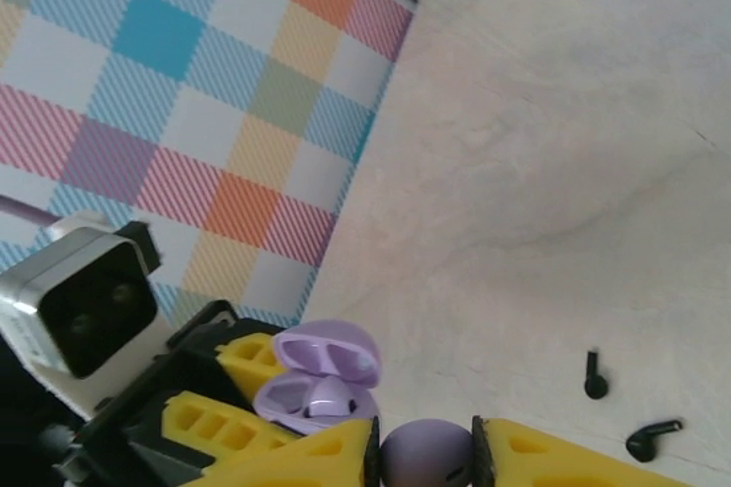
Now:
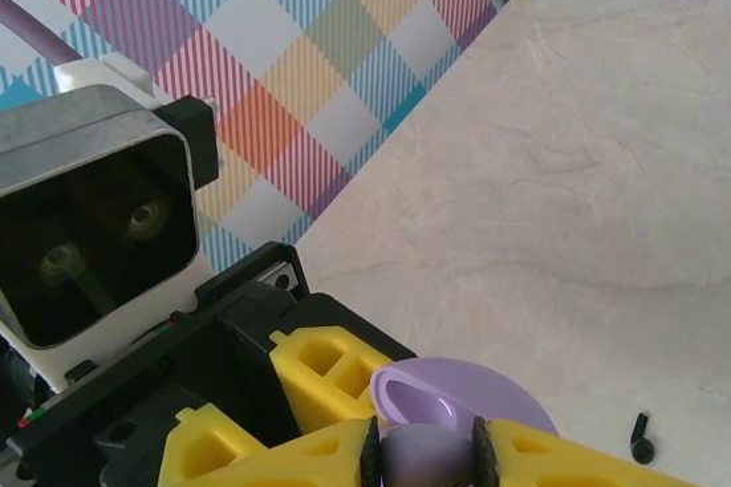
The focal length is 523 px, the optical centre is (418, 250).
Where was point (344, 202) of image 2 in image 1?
[335, 244]
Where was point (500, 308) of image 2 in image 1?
[465, 294]
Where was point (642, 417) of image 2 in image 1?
[592, 355]
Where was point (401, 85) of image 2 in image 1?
[354, 120]
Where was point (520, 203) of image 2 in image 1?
[462, 190]
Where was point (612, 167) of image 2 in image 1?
[524, 125]
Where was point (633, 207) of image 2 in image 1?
[547, 155]
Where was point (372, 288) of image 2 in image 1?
[370, 315]
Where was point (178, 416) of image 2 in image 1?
moved
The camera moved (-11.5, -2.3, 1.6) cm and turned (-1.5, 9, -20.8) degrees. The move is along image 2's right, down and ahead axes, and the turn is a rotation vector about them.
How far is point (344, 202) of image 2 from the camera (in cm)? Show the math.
Same point in image 1: (335, 244)
Lens distortion: small
Corrected for the turn = (335, 244) rotated by (1.5, -9, 20.8) degrees = (260, 185)
Parallax in x = 260 - 344 = -84 px
Pixels from centre = 260 - 418 = -158 px
Depth = (focal length * move right - pixels from centre * move ahead) / parallax = (523 * (-11.5) - (-158) * 1.6) / (-84) = (-6014.5 - (-252.8)) / (-84) = -5761.7 / (-84) = 68.6 cm
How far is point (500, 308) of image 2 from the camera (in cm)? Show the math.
Same point in image 1: (465, 294)
Lens distortion: small
Corrected for the turn = (465, 294) rotated by (1.5, -9, 20.8) degrees = (368, 280)
Parallax in x = 368 - 500 = -132 px
Pixels from centre = 368 - 418 = -50 px
Depth = (focal length * move right - pixels from centre * move ahead) / parallax = (523 * (-11.5) - (-50) * 1.6) / (-132) = (-6014.5 - (-80)) / (-132) = -5934.5 / (-132) = 45.0 cm
